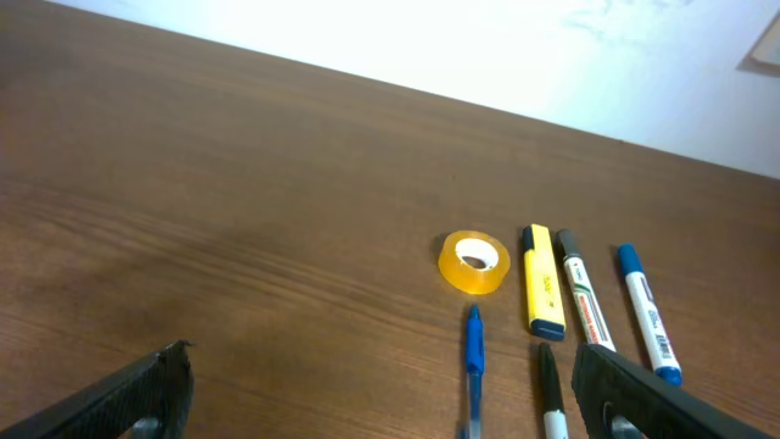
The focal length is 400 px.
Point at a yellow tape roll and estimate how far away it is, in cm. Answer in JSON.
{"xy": [469, 245], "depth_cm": 33.1}
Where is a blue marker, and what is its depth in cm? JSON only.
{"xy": [662, 351], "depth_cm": 27.9}
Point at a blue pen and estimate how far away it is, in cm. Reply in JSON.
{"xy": [475, 349], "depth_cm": 26.3}
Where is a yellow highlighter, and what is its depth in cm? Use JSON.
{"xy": [545, 306], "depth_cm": 29.6}
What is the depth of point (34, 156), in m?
0.348
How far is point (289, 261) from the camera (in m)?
0.306
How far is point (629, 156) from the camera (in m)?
0.547
